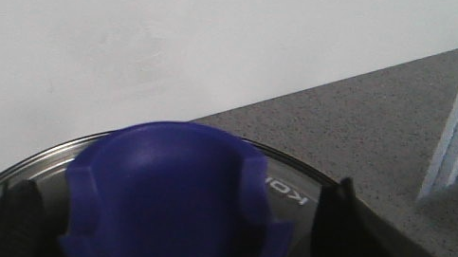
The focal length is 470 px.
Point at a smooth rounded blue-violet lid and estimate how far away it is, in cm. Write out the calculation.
Position in the image: (174, 233)
Edge pixels: (70, 208), (292, 227)
Apparent size = √((292 − 70)² + (227 − 208)²) = 223 px
Actual size ≈ 5.6 cm
Depth = focal length × actual size ÷ apparent size = 470 × 5.6 ÷ 223 = 11.8 cm
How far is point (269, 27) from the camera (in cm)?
46.3
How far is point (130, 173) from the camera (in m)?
0.134
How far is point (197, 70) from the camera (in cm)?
44.8
